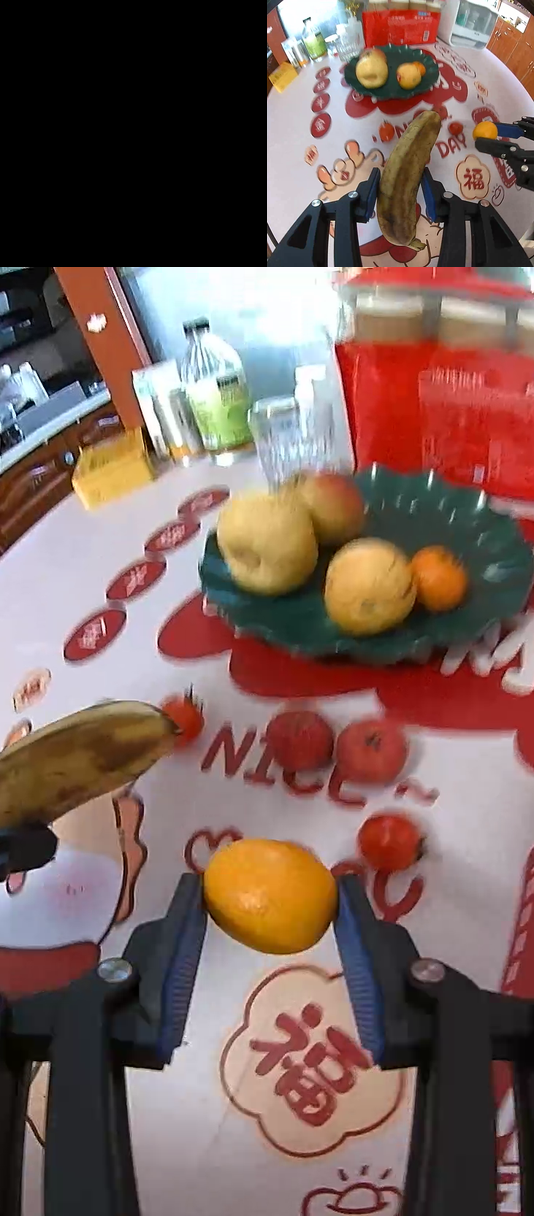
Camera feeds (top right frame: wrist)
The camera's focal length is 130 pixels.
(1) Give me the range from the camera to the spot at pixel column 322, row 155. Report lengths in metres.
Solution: Roughly 0.202 metres.
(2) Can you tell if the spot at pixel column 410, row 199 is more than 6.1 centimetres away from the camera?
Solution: yes
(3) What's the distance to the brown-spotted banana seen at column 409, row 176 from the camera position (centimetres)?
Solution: About 9.8 centimetres.
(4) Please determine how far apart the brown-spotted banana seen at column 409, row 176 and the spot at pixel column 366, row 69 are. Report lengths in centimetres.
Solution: Around 20.4 centimetres, point to point.
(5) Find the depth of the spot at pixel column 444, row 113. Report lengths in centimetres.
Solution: The camera is 22.2 centimetres from the spot at pixel column 444, row 113.
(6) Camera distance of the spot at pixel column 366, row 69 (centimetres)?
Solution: It's 21.0 centimetres away.
